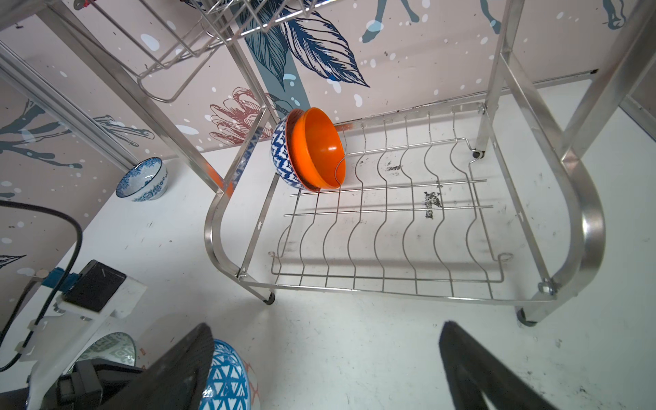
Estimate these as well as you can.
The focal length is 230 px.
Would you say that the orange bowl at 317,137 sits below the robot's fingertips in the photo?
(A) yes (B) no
B

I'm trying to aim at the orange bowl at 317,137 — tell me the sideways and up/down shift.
left: 0.4 inches / up: 0.3 inches

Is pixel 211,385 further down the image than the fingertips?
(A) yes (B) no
A

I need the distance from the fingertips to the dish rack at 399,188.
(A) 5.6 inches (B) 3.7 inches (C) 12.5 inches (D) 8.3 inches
C

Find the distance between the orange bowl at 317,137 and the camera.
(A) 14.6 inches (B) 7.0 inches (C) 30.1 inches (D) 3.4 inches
A

